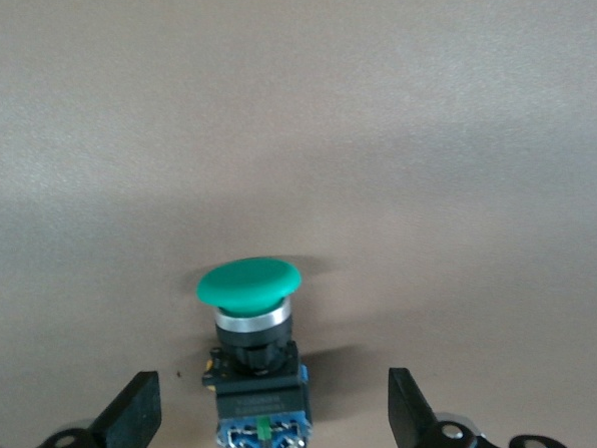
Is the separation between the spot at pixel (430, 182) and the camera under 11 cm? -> No.
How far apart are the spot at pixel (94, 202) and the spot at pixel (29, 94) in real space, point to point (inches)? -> Roughly 1.8 in.
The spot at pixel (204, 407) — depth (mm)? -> Roughly 172 mm.
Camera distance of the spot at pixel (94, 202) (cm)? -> Roughly 15.5 cm.
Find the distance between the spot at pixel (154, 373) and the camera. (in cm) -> Roughly 14.7 cm.
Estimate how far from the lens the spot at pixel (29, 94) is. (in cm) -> Roughly 14.8 cm.
